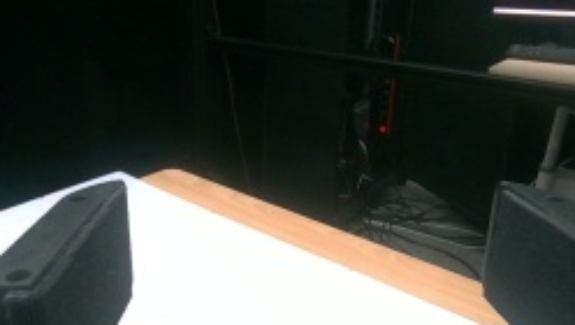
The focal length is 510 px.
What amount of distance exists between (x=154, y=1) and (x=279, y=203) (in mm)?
763

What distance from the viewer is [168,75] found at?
163.0 cm

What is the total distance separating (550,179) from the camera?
1609 millimetres

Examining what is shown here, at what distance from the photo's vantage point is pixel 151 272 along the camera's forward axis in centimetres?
50.0

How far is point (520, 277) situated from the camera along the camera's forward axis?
0.090 m

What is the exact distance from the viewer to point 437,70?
117.8 centimetres

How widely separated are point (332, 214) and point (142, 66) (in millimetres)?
804

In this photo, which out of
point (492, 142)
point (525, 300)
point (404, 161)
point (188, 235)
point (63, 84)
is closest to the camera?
point (525, 300)

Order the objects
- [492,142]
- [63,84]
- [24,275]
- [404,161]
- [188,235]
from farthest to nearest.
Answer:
[404,161] → [492,142] → [63,84] → [188,235] → [24,275]

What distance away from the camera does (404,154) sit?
7.366ft

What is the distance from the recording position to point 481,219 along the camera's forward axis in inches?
74.87

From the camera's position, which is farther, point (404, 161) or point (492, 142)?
point (404, 161)

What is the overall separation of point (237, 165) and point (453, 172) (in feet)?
2.838

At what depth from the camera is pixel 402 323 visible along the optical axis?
44.6 cm

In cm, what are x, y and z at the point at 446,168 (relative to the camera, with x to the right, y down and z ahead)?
(62.1, 2.5, 203.3)

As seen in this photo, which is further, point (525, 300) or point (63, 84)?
point (63, 84)

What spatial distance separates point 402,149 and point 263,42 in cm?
102.2

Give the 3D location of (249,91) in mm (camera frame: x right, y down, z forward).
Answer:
(-125, -224, 1611)

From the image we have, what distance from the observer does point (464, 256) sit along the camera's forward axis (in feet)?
6.084

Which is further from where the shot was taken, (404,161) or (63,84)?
(404,161)

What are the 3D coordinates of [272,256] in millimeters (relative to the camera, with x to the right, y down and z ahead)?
(-17, 102, 543)

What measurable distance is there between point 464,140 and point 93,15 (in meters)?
1.351

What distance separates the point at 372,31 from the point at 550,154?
878 mm
